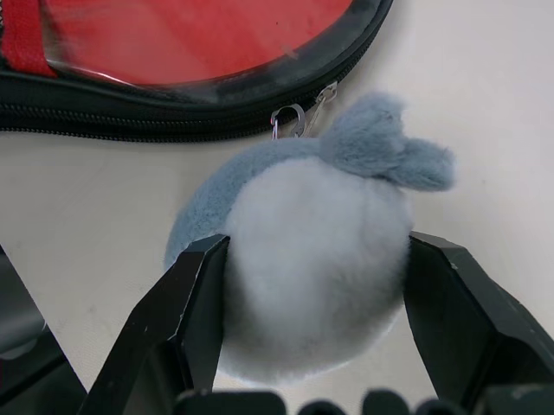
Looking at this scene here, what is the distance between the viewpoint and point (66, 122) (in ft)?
0.484

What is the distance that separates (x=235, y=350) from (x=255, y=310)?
1.3 centimetres

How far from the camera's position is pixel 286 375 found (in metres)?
0.087

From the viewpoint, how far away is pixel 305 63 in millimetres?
167

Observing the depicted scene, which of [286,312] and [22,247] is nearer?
[286,312]

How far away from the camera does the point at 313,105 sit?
0.177 meters

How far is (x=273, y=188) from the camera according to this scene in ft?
0.293

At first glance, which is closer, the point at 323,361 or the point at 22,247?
the point at 323,361

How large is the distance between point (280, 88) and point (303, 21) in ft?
0.124

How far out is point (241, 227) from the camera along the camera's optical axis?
9.0cm

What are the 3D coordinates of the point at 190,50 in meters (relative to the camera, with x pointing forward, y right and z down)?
(0.156, -0.037, -0.072)

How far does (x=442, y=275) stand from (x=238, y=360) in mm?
54

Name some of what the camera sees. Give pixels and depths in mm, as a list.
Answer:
- grey-blue fuzzy ball [312, 259]: 82 mm

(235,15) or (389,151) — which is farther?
(235,15)

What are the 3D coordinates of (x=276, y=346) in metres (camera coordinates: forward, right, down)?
(0.084, 0.001, 0.034)

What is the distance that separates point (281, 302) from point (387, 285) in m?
0.027

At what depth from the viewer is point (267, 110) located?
16.5 cm

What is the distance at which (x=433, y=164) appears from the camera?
82 mm
